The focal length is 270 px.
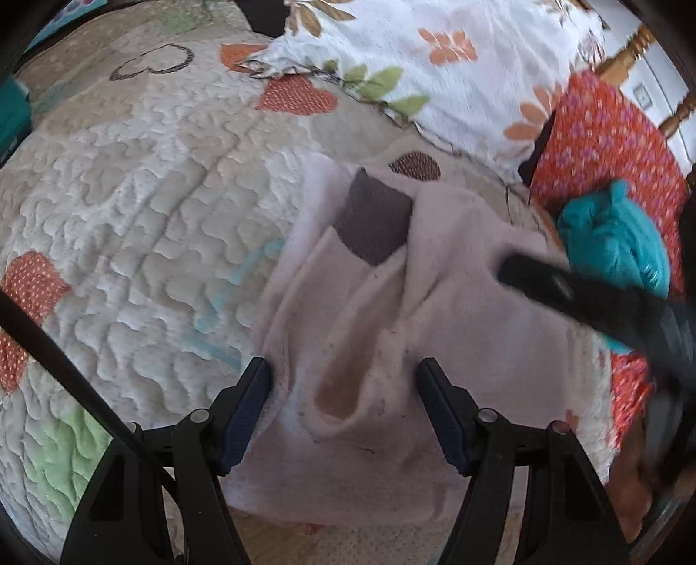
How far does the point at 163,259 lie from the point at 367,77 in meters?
0.29

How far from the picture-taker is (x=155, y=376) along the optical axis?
10.7 centimetres

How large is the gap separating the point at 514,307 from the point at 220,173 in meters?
0.22

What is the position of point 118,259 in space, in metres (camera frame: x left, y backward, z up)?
(0.133, -0.116, 0.019)

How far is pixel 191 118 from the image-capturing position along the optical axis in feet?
0.55

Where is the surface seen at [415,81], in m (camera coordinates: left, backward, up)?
(-0.085, -0.238, 0.251)

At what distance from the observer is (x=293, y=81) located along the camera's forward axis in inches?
9.23

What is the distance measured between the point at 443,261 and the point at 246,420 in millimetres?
142

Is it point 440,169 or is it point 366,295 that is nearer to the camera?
point 366,295

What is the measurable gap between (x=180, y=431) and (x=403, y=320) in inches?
4.58

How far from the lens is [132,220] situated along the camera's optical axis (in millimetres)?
126

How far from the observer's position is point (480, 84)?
0.22 m

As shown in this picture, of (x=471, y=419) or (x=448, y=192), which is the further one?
(x=448, y=192)

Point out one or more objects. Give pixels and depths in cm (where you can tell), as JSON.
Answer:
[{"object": "teal garment", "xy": [618, 243]}, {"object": "quilted bedspread", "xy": [143, 217], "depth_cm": 13.0}, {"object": "orange floral cloth", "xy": [609, 143]}, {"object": "pale pink garment", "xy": [383, 348], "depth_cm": 13.2}]

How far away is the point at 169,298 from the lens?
0.13 m

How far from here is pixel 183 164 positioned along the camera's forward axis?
0.15 meters

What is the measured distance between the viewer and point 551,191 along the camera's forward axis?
0.40 m

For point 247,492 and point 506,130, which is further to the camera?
point 506,130
